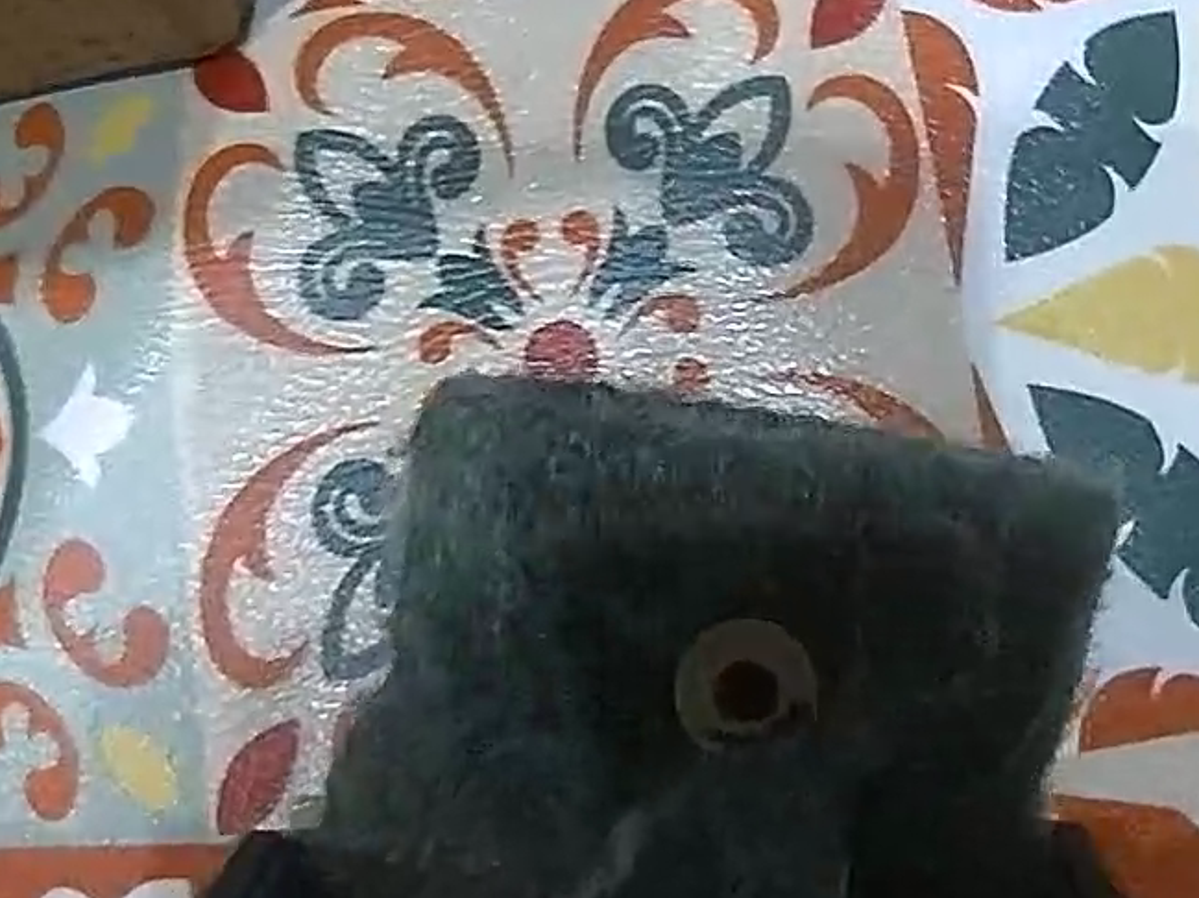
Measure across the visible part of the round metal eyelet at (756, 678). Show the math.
True size ≈ 1.0 cm
Edges: (675, 688), (815, 671)
Apparent size = √((815 − 675)² + (688 − 671)²) = 141 px
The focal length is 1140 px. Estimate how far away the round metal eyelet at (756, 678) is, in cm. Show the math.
Depth = focal length × true size / apparent size = 1140 × 1.0 / 141 = 8.1 cm
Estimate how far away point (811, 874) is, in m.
0.072
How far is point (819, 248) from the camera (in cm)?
12.6
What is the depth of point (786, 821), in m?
0.073
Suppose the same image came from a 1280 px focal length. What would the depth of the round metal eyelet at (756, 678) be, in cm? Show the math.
Depth = focal length × true size / apparent size = 1280 × 1.0 / 141 = 9.1 cm
